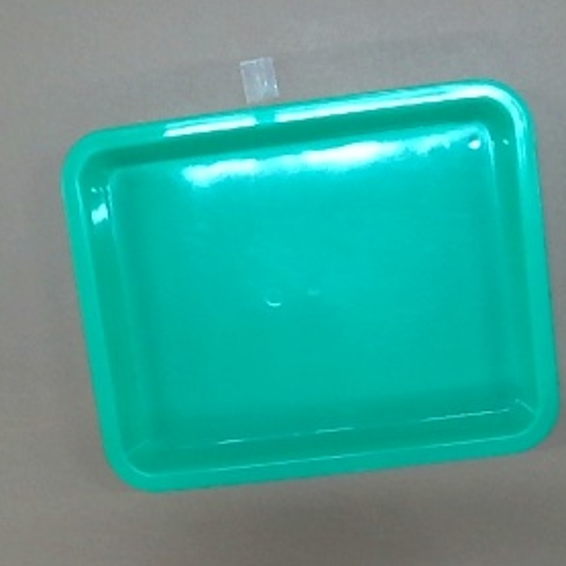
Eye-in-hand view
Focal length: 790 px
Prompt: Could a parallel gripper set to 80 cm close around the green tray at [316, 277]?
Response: yes

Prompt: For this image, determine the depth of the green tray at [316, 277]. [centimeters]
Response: approx. 58.7 cm

